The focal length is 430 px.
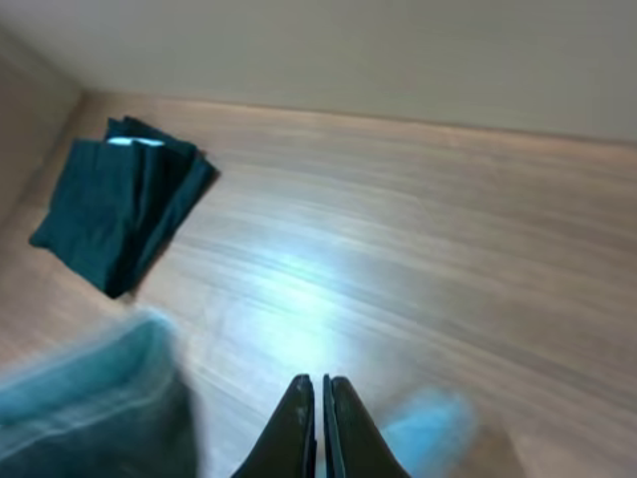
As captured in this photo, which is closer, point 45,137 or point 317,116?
point 317,116

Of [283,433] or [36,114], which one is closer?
[283,433]

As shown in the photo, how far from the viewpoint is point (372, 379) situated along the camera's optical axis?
0.428 meters

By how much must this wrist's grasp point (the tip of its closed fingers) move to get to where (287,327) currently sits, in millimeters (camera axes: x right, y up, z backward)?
(-37, -66, -399)

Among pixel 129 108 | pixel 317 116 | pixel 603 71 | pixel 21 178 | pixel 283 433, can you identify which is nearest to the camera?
pixel 283 433

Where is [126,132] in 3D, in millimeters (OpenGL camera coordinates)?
(-330, 184, -745)

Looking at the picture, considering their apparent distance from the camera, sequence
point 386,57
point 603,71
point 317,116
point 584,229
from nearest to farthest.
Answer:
point 603,71 < point 584,229 < point 386,57 < point 317,116

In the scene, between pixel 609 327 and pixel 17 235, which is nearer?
pixel 609 327

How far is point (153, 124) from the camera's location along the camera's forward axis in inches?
30.69

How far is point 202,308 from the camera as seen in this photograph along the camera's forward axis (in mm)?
562

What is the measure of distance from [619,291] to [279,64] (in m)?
0.437

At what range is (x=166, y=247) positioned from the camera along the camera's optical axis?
63.8 centimetres

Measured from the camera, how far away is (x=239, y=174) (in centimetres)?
62.8

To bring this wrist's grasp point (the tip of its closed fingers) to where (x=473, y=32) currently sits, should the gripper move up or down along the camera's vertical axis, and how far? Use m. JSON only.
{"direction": "up", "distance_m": 0.208}

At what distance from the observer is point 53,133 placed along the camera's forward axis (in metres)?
0.927

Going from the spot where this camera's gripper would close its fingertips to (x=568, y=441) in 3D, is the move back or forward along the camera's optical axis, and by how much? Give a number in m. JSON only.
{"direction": "forward", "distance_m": 0.242}

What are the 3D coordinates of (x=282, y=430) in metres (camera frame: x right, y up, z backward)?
(-0.006, -0.030, -0.067)

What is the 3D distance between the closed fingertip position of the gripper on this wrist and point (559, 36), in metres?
0.349

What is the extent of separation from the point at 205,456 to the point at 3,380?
1.423 ft

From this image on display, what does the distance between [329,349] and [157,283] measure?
0.294 meters

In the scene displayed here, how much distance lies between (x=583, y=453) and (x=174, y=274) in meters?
0.510

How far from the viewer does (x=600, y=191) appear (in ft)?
1.299

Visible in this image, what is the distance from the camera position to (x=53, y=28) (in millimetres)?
713

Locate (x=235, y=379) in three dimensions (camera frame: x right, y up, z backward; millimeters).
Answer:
(-95, -161, -498)

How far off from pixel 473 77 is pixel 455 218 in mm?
140

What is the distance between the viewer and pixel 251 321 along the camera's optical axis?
20.47 inches

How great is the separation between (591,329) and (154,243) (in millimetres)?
551
